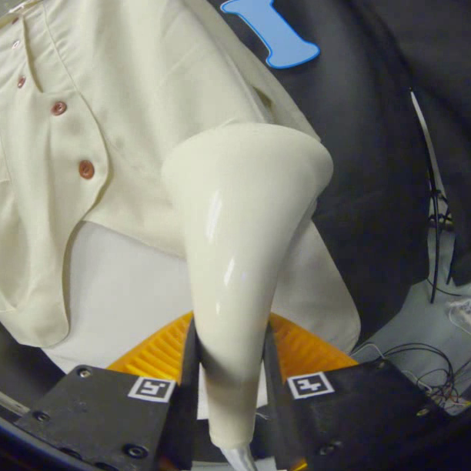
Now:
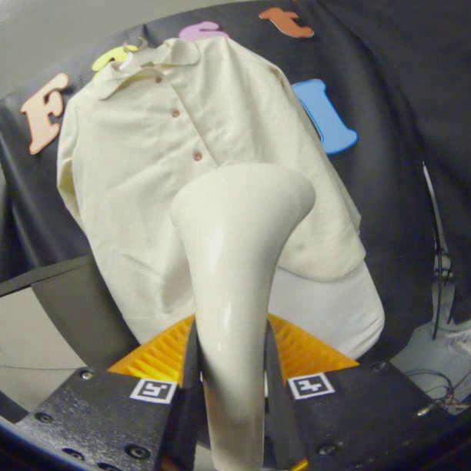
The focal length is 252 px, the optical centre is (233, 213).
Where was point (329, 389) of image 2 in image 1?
on the gripper
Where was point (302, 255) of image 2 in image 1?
[159, 217]
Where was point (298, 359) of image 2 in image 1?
on the gripper
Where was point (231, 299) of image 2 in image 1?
moved
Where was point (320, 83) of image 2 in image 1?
out of view
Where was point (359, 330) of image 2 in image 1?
hidden
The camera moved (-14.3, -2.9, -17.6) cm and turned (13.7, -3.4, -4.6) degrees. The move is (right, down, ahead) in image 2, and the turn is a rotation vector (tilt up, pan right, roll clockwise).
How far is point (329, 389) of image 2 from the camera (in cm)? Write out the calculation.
In image 1: it moves with the camera, so can't triangulate
Estimated depth ≈ 5.6 cm
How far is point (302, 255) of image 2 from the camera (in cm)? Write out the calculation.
In image 1: (159, 217)
Lens distortion: too large to triangulate
Estimated depth ≈ 34.8 cm
